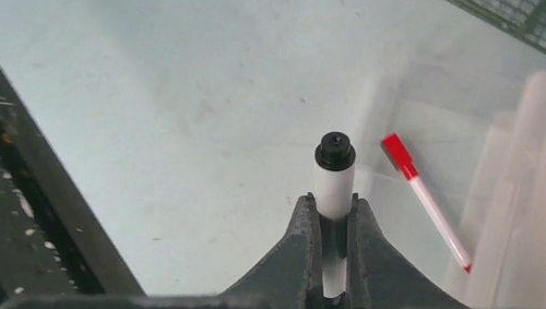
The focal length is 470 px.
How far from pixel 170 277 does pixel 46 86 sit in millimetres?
177

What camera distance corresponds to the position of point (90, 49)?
1.273 ft

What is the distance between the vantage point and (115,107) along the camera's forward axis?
0.372 metres

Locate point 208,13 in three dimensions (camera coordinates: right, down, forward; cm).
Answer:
(-5.0, -11.2, 38.4)

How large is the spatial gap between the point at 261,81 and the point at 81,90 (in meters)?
0.137

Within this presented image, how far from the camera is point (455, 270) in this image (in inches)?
12.07

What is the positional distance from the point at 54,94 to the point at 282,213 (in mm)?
198

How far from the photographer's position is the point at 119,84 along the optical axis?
1.236ft

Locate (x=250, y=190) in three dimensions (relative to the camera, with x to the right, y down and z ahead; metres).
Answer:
(-0.015, 0.025, 0.341)

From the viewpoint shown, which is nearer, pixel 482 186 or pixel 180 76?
pixel 482 186

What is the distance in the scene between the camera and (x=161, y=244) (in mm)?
339

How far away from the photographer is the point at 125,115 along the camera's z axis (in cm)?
36.9

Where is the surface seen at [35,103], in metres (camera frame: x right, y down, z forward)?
(-0.176, -0.039, 0.382)

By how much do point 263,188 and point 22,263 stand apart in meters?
0.171

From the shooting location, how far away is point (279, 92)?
0.358 meters

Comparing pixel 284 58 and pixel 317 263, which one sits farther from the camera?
pixel 284 58

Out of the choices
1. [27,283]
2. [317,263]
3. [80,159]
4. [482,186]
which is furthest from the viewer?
[80,159]

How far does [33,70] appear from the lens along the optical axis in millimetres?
390

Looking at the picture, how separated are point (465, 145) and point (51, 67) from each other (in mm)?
320

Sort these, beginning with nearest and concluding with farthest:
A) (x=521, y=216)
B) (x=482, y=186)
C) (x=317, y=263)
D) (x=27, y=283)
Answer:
(x=317, y=263) < (x=521, y=216) < (x=482, y=186) < (x=27, y=283)

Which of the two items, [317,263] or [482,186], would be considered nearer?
[317,263]

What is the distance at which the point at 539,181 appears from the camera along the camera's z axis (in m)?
0.184

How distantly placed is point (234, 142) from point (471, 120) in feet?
0.576
